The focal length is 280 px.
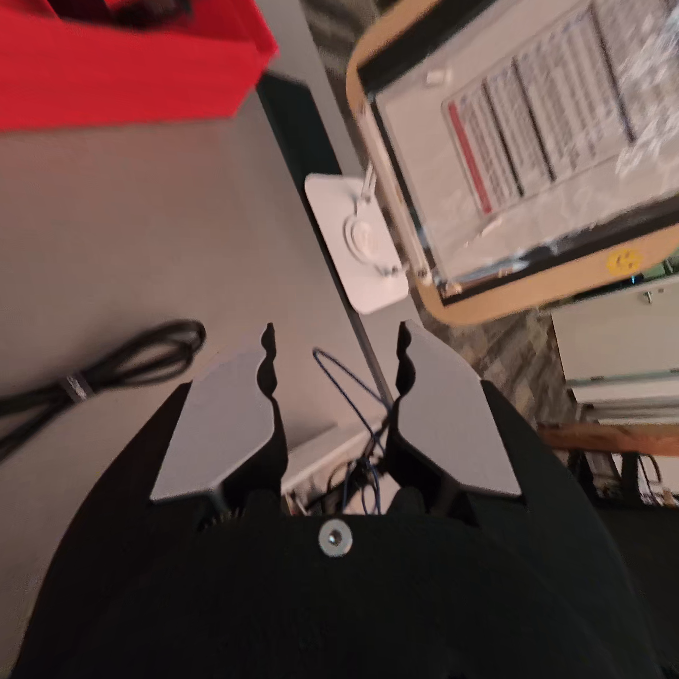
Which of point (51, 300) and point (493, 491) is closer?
point (493, 491)

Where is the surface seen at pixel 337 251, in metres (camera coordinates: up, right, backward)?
(0.136, -0.004, -0.444)

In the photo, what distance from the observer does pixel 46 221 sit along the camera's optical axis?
0.238 metres

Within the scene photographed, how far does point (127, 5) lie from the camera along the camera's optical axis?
24.2 centimetres

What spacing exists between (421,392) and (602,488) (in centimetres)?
271.8

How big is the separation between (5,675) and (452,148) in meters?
0.544

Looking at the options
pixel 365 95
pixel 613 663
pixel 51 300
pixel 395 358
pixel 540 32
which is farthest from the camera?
pixel 395 358

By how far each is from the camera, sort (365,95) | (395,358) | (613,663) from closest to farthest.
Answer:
(613,663), (365,95), (395,358)

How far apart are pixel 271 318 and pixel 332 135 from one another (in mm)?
370

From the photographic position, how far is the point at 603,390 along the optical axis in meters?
3.226

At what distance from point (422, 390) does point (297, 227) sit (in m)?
0.376

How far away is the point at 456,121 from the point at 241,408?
1.174 feet

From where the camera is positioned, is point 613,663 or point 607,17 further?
point 607,17

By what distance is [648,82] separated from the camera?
0.232 m

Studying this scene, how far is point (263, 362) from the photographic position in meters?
0.100

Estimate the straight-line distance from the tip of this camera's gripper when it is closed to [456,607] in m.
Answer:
0.114

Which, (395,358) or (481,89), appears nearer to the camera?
(481,89)

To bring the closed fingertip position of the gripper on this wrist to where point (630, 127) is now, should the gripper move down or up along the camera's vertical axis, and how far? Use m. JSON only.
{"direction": "up", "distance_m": 0.173}

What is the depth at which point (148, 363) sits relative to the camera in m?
0.260

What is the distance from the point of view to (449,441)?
72 mm

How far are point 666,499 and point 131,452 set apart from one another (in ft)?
9.101

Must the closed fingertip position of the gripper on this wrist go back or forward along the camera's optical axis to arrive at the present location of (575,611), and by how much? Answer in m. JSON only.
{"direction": "back", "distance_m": 0.100}

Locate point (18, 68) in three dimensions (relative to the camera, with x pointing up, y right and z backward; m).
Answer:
(0.192, -0.227, -0.201)

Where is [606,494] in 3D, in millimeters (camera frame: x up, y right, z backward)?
(-990, 1702, -1815)

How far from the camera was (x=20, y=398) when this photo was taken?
0.198 metres

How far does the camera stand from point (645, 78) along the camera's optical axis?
9.13 inches

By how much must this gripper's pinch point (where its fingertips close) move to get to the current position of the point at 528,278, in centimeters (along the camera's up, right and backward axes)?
(5.8, 20.2, -15.7)
